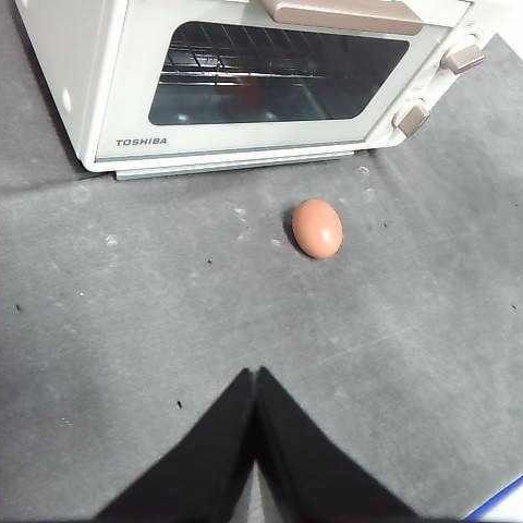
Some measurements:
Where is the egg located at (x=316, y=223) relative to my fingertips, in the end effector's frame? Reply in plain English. The hand-frame displacement from the fingertips to the egg located at (x=316, y=223) is 5.5 centimeters to the right, 5.5 centimeters down and 33.1 centimeters forward.
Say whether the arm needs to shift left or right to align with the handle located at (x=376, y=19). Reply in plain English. In this image, the handle located at (x=376, y=19) sits on the gripper's right.
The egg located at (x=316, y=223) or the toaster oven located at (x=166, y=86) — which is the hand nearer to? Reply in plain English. In the comparison of the egg located at (x=316, y=223) and the toaster oven located at (x=166, y=86), the gripper's nearest is the toaster oven.
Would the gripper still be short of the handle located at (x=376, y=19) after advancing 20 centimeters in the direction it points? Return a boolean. True
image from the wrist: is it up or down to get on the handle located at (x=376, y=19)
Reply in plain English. Per the wrist feed, pointing the jaws at the handle located at (x=376, y=19) needs a move up.
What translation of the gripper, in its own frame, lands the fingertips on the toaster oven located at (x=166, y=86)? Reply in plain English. The TCP reaches the toaster oven located at (x=166, y=86) after a tool-frame translation of 6.4 centimeters to the left, 6.4 centimeters up and 26.8 centimeters forward.
